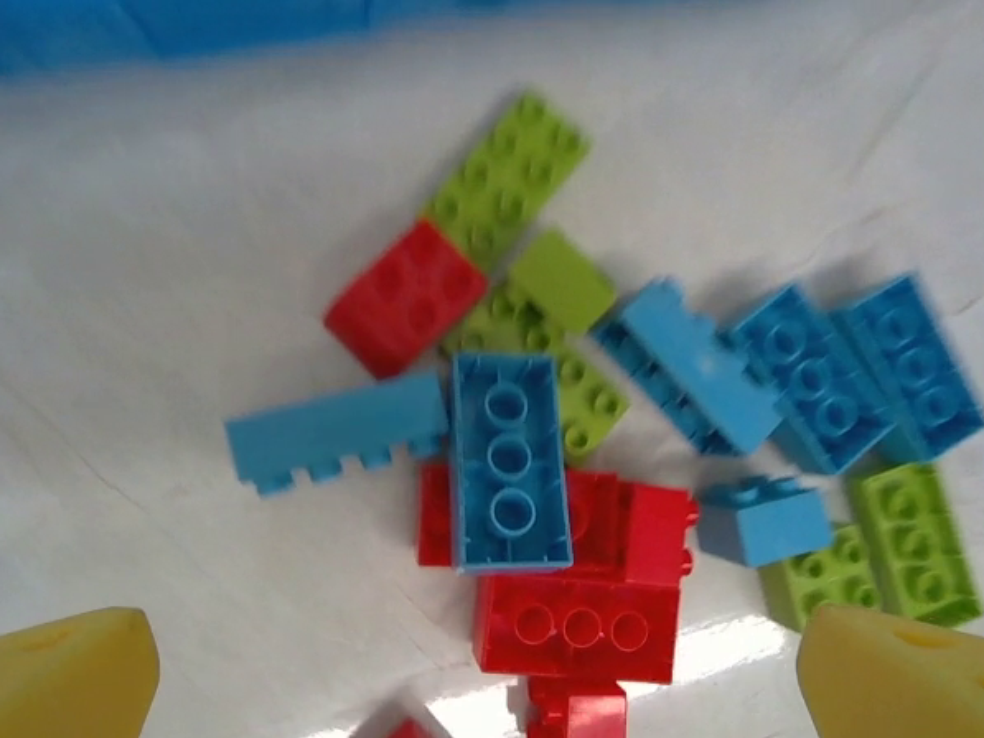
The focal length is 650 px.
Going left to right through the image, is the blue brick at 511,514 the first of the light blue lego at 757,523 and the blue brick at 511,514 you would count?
yes

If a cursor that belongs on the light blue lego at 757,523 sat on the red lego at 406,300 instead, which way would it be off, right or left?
left

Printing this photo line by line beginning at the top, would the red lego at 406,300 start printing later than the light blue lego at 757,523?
no

